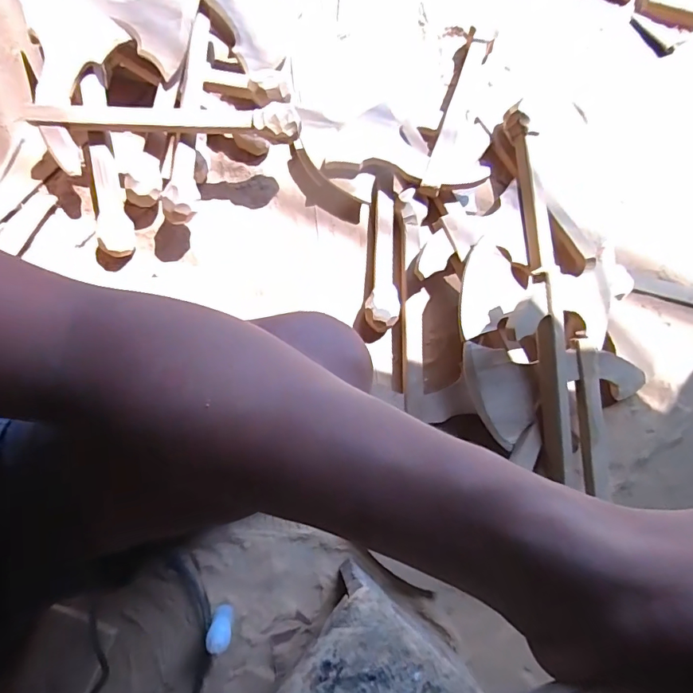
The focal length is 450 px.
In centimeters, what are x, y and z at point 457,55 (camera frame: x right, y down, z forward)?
(19.8, -51.9, 80.9)

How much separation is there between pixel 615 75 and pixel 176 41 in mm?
736

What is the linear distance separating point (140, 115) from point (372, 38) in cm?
44.9

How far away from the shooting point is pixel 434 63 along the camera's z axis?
0.805 m

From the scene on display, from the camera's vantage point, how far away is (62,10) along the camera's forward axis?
2.108ft

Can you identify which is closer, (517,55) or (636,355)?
(636,355)

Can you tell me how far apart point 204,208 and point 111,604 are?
59.2 cm

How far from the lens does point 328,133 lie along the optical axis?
0.728 meters

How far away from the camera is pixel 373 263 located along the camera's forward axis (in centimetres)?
69.6

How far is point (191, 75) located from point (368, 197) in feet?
1.080

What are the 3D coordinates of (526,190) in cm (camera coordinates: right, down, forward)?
(27.3, -23.7, 69.0)

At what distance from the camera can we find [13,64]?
659 mm

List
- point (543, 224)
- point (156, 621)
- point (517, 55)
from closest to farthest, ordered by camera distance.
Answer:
point (156, 621)
point (543, 224)
point (517, 55)

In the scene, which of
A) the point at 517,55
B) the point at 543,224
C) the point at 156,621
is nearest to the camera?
the point at 156,621

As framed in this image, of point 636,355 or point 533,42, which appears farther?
point 533,42

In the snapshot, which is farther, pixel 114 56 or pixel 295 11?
pixel 295 11

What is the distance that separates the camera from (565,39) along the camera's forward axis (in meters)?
0.806

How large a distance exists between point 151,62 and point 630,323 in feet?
2.685

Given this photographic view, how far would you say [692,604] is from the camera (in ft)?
0.401

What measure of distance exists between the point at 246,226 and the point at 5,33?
410 millimetres

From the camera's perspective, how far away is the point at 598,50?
2.659 ft

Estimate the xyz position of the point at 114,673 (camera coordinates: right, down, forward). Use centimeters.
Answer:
(-30.3, 42.7, 59.3)

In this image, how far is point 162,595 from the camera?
614 mm
